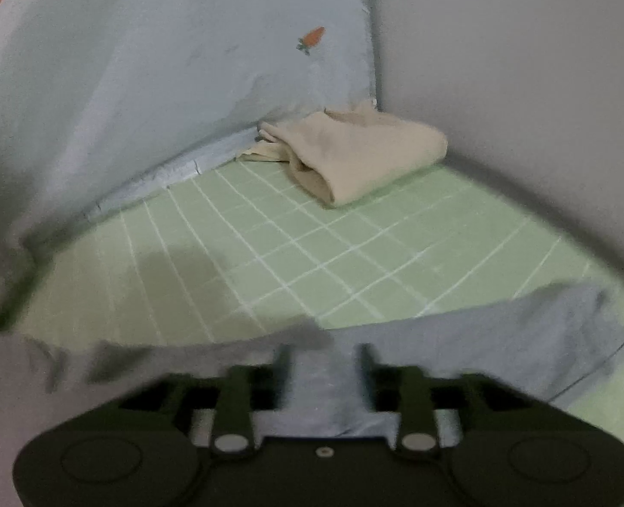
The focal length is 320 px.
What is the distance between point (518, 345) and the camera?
196mm

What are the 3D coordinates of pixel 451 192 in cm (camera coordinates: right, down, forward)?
(17.0, -7.7, 36.0)

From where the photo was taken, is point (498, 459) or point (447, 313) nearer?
point (498, 459)

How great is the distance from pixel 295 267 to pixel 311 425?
141 mm

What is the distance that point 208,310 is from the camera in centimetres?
24.8

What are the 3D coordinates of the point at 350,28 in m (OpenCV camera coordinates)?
(0.059, -0.371, 0.428)

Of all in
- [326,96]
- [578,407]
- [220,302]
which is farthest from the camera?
[326,96]

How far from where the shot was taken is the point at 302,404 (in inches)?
7.26

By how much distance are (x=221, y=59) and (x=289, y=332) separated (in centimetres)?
36.4

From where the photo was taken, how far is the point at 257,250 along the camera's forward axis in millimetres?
300

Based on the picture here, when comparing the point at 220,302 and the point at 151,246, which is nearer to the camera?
the point at 220,302

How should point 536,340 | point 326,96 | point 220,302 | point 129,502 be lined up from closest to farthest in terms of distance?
point 129,502
point 536,340
point 220,302
point 326,96

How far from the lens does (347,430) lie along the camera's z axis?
169mm

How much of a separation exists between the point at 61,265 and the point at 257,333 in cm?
29.1

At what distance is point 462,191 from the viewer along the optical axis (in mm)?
360

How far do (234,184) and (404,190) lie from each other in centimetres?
21.3

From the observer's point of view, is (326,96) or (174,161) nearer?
(174,161)

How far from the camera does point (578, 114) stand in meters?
0.253

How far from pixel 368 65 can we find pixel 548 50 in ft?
0.986

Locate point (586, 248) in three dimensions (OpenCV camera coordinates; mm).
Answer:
(323, -11, 275)

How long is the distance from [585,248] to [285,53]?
1.587 feet

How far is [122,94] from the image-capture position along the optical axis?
310 mm

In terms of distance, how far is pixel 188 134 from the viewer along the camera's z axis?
1.315 ft
